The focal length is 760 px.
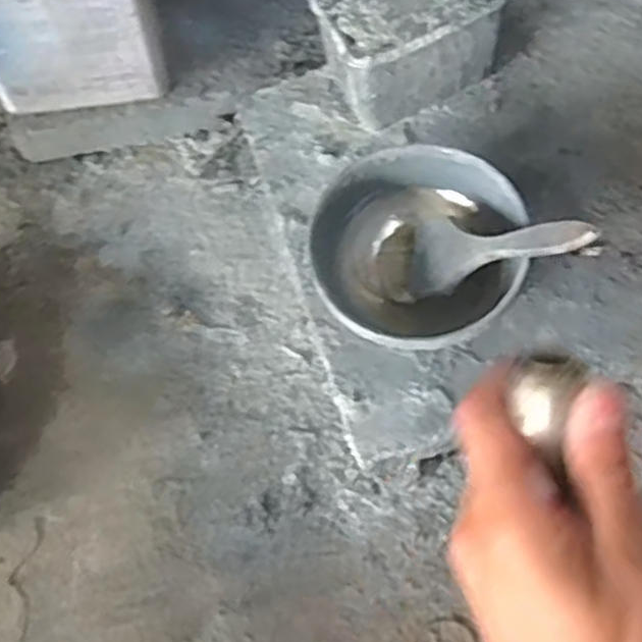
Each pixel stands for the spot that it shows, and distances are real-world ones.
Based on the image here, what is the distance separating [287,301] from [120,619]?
12.04 inches

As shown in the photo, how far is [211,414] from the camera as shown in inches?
28.20

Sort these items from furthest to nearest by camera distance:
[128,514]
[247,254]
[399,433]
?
[247,254] → [128,514] → [399,433]

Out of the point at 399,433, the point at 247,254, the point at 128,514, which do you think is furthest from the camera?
the point at 247,254

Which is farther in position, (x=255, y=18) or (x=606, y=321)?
(x=255, y=18)

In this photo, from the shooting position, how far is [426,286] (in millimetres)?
614

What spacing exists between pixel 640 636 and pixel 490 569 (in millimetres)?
47

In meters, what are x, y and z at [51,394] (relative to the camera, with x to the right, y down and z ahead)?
(-0.252, 0.067, 0.735)

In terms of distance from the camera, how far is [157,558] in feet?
2.223

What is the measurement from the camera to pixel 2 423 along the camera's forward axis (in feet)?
2.398

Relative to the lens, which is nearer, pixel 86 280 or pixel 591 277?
pixel 591 277

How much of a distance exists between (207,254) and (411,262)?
0.783ft

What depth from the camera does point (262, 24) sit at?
79.6cm

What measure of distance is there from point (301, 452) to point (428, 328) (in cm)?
16.7

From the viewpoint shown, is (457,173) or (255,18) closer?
(457,173)

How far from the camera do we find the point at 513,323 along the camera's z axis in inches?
25.32

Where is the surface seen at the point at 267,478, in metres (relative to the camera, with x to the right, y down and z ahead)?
(-0.047, 0.136, 0.691)

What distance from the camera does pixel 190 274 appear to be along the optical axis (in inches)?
30.23

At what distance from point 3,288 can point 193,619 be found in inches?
14.51

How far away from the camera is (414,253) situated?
2.073ft

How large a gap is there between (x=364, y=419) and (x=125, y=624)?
25.9cm

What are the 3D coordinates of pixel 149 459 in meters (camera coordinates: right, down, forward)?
(-0.153, 0.122, 0.705)

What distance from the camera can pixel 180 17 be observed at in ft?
2.607
